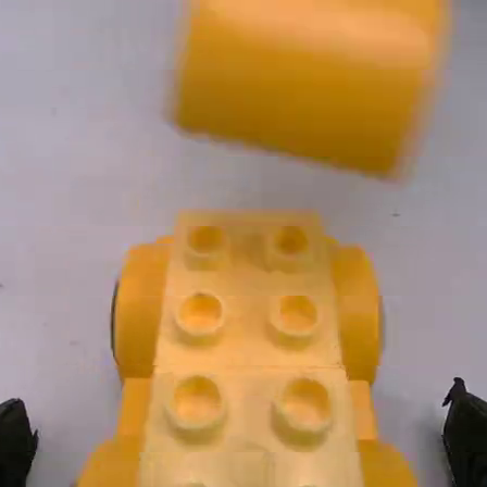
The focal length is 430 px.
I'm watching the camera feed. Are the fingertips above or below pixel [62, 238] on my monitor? Below.
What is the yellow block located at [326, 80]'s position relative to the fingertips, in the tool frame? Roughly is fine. Right by 0.01 metres, up by 0.07 metres, back by 0.01 metres.
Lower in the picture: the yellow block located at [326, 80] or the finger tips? The finger tips.
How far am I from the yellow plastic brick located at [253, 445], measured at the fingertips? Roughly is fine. Around 0.03 metres.
